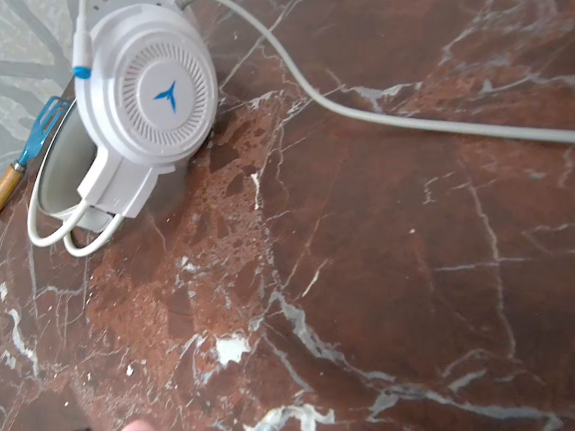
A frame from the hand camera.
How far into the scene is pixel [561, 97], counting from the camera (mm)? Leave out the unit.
165
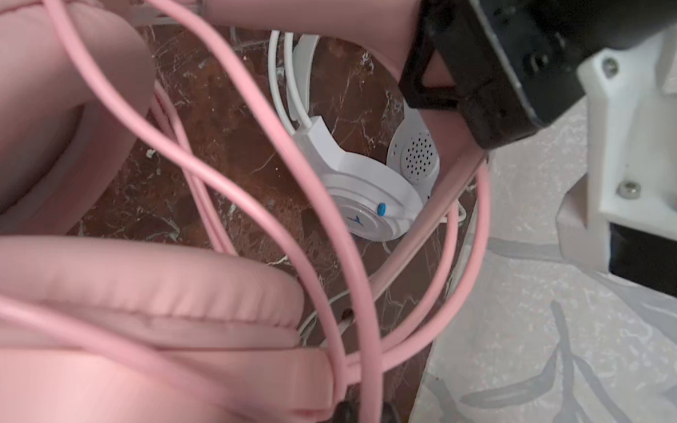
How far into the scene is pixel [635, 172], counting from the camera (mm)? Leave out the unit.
134
